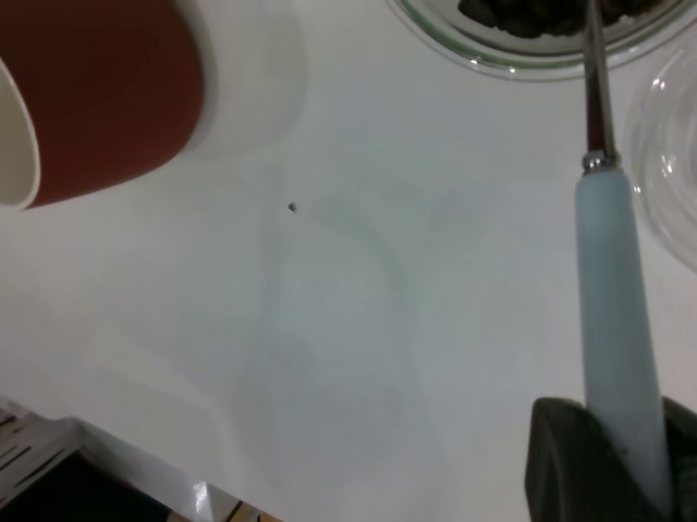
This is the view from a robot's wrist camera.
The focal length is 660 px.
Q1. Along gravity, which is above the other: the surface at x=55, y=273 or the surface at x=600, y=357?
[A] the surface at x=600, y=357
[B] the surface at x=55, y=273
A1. A

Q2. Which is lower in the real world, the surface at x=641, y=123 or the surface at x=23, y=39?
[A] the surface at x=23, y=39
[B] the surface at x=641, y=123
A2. B

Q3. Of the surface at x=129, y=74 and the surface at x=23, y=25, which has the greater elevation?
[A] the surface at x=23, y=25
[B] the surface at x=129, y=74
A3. A

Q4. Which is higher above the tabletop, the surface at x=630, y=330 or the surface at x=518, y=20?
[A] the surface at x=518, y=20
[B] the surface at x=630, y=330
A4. B

